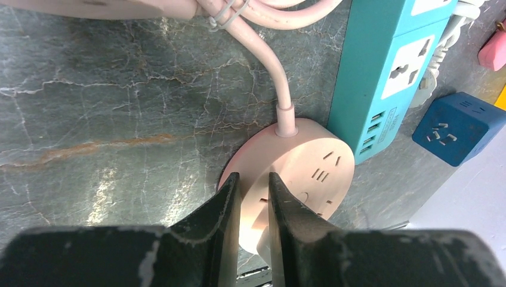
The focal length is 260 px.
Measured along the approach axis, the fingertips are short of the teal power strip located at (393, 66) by 1.7 in.
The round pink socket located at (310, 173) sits 1.5 in from the gripper's fingertips.
